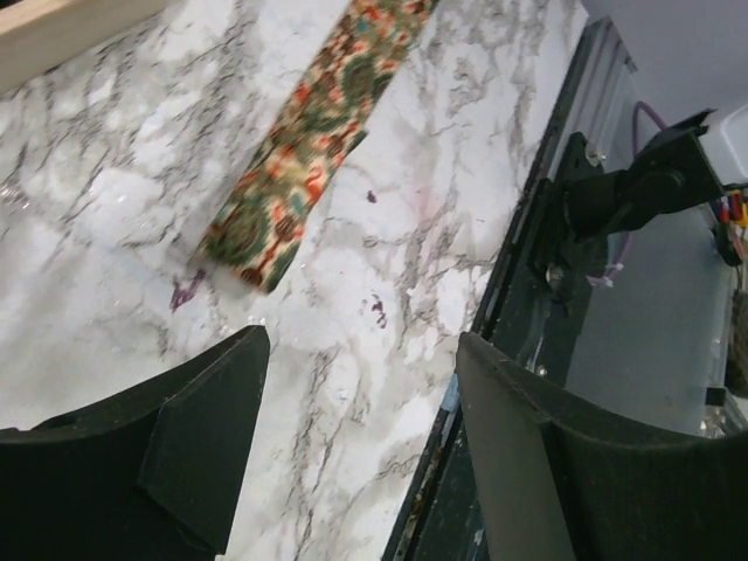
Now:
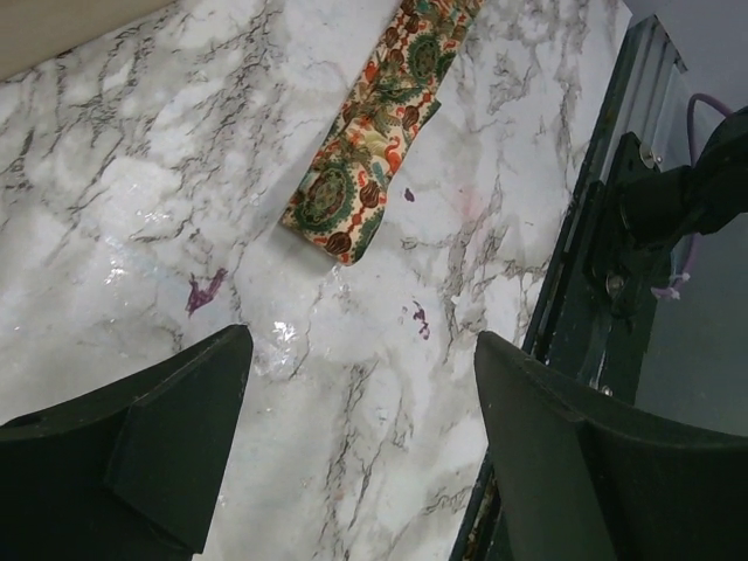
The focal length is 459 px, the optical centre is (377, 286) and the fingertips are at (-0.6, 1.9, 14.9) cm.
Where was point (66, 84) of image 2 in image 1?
[54, 100]
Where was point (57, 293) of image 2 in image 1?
[55, 296]
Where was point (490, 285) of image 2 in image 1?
[442, 278]
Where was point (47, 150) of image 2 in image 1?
[40, 163]
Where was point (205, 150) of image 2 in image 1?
[184, 159]
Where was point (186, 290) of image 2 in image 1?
[169, 289]
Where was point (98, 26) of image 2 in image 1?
[84, 44]
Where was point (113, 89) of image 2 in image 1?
[99, 103]
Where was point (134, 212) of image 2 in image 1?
[121, 219]
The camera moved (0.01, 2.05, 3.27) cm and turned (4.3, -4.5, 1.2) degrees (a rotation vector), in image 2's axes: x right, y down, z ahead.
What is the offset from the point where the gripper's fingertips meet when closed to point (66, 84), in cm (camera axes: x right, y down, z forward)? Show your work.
Match in image 1: (54, 100)
Lens distortion: small
Without the rotation = (54, 100) rotated by (-4.3, 4.5, -1.2) degrees = (109, 153)
Parallax in y = 153 − 84 = 69 px
Pixels from centre = 153 − 286 = -133 px
Depth = (focal length × move down − pixels from centre × move ahead) ÷ parallax = (459 × 2.05 − (-133) × 3.27) ÷ 69 = (940.95 − (-434.91)) ÷ 69 = 1375.86 ÷ 69 = 19.9 cm
Right of the camera ≈ -13.6 cm
Down from the camera ≈ -8.9 cm
From the fingertips = (right, down, depth) − fingertips = (-13.6, -8.9, 19.9) − (-0.6, 1.9, 14.9) = (-13.0, -10.8, 5.0) cm
Between the fingers? no
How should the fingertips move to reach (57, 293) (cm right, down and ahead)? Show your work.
Match in image 1: (55, 296)
Lens distortion: small
Without the rotation = (55, 296) rotated by (-4.3, 4.5, -1.2) degrees = (105, 335)
Parallax in x = 105 − 57 = 48 px
Pixels from centre = 105 − 377 = -272 px
Depth = (focal length × move right − pixels from centre × move ahead) ÷ parallax = (459 × 0.01 − (-272) × 3.27) ÷ 48 = (4.59 − (-889.44)) ÷ 48 = 894.03 ÷ 48 = 18.6 cm
Right of the camera = (x − centre x) × depth ÷ focal length = (57 − 377) × 18.6 ÷ 459 = -13.0 cm
Down from the camera = (y − centre y) × depth ÷ focal length = (293 − 286) × 18.6 ÷ 459 = 0.3 cm
From the fingertips = (right, down, depth) − fingertips = (-13.0, 0.3, 18.6) − (-0.6, 1.9, 14.9) = (-12.4, -1.6, 3.7) cm
Between the fingers? no
